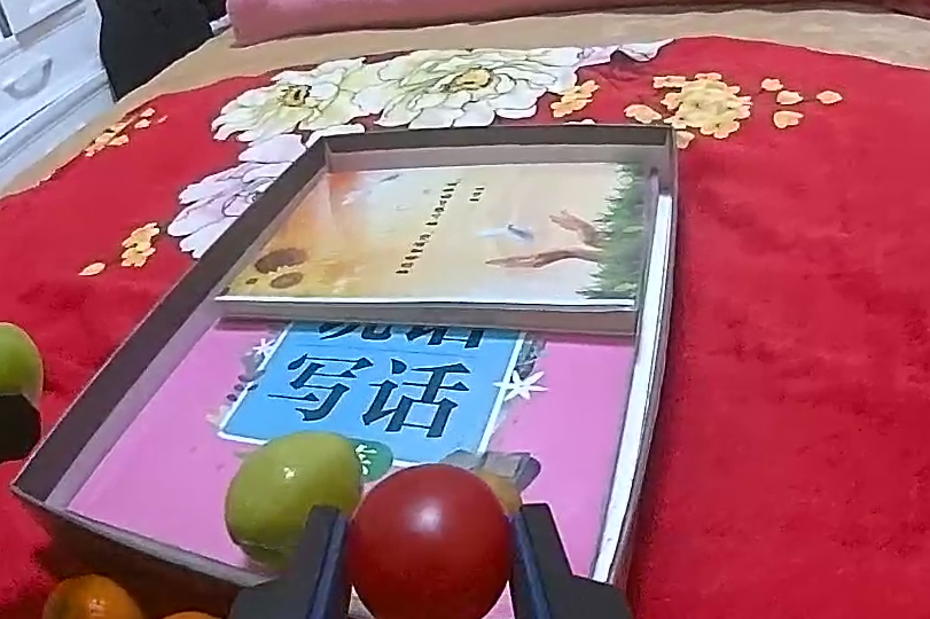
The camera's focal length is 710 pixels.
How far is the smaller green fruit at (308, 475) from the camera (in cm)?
22.6
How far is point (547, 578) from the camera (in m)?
0.096
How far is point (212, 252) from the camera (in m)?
0.357
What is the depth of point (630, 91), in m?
0.452
